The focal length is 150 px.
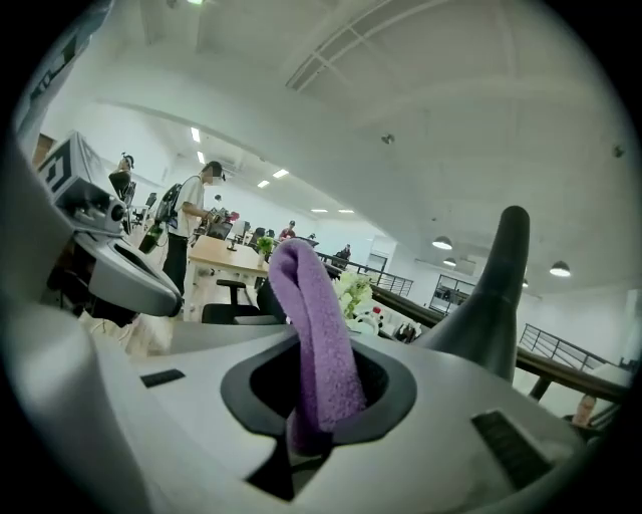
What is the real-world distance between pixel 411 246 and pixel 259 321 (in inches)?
238.75

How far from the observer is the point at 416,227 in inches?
181.18

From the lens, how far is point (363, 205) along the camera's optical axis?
327.6 centimetres

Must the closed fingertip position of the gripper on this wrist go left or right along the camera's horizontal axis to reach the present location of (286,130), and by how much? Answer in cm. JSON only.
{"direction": "left", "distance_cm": 52.5}

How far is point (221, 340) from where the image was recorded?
0.39 metres

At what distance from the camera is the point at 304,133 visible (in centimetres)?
202.3

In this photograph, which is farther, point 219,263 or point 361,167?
point 361,167

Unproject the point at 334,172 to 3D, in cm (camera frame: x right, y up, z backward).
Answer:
(23.5, 149.8, -257.6)

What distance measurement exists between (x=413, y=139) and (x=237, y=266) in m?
3.29

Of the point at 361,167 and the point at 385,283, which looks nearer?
the point at 361,167

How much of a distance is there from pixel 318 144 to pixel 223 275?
117.40 inches

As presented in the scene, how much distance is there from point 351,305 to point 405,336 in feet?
23.53

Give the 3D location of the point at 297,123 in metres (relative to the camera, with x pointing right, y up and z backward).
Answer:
(-0.377, 2.012, -1.907)

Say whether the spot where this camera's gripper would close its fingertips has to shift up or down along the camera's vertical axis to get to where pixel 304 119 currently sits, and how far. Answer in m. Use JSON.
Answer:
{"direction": "up", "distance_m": 2.167}

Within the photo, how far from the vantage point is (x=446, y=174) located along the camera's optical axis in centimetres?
232.8

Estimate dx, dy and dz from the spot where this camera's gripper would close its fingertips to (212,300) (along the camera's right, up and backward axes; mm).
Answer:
(-1496, -591, -1656)

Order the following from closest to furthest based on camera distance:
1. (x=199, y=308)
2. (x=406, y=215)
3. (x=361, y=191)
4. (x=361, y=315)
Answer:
(x=361, y=315) → (x=199, y=308) → (x=361, y=191) → (x=406, y=215)

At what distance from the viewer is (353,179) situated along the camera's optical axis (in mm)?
2828

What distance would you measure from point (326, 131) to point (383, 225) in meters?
2.74

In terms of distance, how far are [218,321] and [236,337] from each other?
613mm

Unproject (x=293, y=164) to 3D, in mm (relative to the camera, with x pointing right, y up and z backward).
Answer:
(-447, 1414, -2164)

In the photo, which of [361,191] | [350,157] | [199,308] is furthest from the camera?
[361,191]

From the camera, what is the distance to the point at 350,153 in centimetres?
253.0

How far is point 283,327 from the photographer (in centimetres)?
60.1

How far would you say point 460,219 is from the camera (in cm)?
318.8

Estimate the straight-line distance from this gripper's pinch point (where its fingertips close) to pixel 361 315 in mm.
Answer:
435
